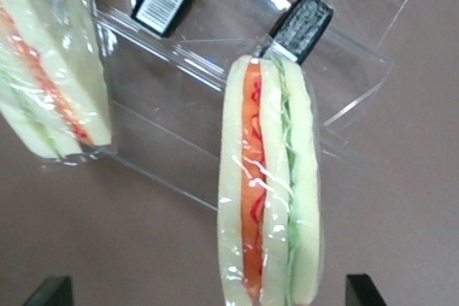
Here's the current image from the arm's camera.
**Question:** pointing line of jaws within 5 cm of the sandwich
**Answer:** Yes

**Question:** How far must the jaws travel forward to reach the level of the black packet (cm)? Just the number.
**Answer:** 16.3

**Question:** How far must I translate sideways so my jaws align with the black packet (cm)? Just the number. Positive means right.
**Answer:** 4.7

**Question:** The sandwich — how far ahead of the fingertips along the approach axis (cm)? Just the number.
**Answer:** 8.1

